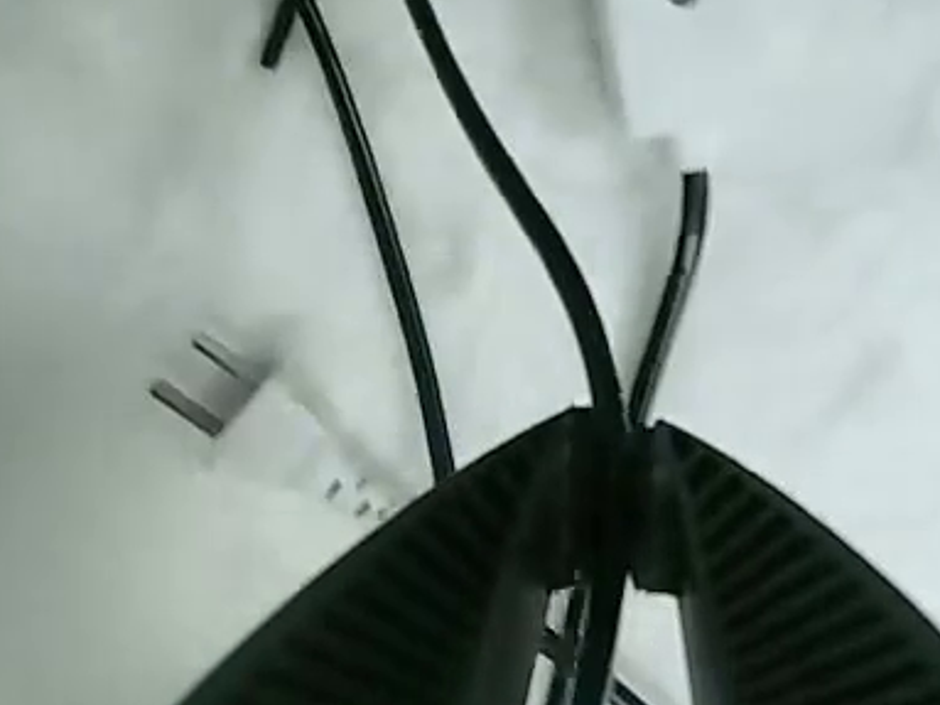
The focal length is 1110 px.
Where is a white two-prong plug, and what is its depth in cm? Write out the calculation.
Location: (268, 436)
Opposite edges: (246, 478), (310, 407)
Size in the image = sqrt((310 - 246)^2 + (478 - 407)^2) = 96 px
Physical size: about 1.9 cm
Depth = focal length * physical size / size in the image = 1110 * 1.9 / 96 = 22.0 cm
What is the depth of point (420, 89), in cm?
20.8
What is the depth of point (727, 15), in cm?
19.1
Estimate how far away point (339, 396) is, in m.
0.219
